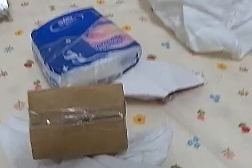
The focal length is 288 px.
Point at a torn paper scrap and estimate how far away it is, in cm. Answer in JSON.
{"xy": [165, 82], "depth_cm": 17.1}
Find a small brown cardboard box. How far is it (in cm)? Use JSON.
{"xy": [77, 120], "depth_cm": 12.3}
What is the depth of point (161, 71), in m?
0.175
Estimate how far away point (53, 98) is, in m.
0.120
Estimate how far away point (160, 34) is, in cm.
22.4
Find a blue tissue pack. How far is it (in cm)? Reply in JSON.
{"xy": [85, 46], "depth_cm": 15.9}
